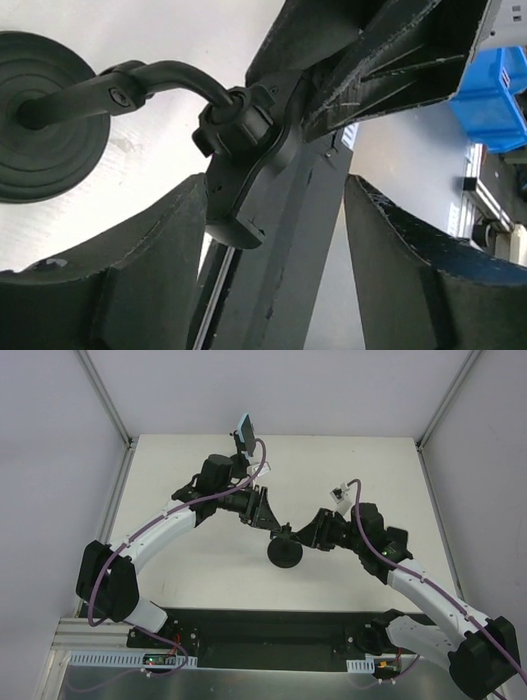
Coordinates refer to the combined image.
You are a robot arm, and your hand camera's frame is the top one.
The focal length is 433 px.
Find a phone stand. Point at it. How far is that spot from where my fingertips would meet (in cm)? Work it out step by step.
Where the fingertips would meet: at (275, 183), depth ≈ 14.9 cm
Phone stand: at (8, 116), depth ≈ 26.7 cm
Ahead = object depth - fingertip depth = 26.7 - 14.9 = 11.8 cm
Right of the fingertips ≈ -16.8 cm
Down from the fingertips ≈ -2.8 cm
Straight-line distance = √(ahead² + right² + down²) = √(11.8² + (-16.8)² + (-2.8)²) = 20.7 cm
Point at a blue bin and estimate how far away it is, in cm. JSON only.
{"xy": [492, 95], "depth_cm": 74.4}
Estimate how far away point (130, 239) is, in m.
0.089
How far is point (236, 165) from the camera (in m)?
0.161
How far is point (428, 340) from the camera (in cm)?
6.5
